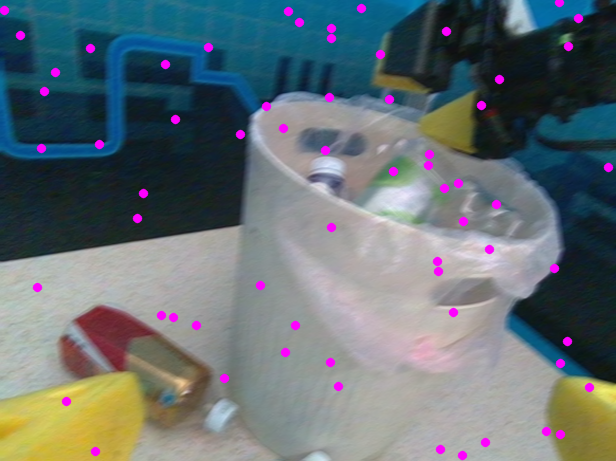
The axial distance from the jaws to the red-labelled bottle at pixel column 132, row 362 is 8.8 inches.
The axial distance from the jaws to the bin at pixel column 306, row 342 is 6.9 inches.
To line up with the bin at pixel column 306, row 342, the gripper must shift left.
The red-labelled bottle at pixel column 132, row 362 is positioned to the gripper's left.
